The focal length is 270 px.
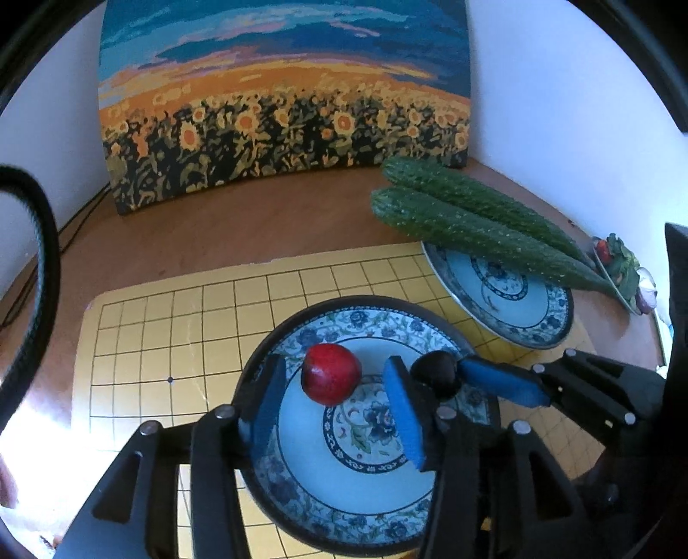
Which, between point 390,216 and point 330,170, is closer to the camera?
point 390,216

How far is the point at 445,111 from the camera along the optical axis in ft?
0.93

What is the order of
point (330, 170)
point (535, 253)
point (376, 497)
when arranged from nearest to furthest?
point (376, 497) < point (535, 253) < point (330, 170)

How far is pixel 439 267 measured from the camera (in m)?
0.18

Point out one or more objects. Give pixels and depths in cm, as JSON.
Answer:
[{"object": "red fruit", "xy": [331, 373], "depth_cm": 11.5}]

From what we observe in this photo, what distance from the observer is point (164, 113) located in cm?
18.0

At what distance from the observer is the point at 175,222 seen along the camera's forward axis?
0.706ft

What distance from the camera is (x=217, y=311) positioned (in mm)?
162

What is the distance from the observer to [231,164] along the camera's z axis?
243 millimetres

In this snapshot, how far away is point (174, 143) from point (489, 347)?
0.34m

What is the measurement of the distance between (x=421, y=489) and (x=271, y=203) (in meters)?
0.26

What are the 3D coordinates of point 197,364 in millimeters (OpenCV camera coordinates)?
(-81, 43, 139)

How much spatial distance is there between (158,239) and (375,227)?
20.3 centimetres

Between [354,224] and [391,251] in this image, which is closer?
[391,251]

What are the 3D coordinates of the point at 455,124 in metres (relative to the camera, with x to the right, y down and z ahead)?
(0.183, -0.251, 0.301)

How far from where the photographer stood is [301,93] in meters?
0.22

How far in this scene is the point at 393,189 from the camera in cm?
17.2

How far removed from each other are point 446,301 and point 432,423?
0.13 metres
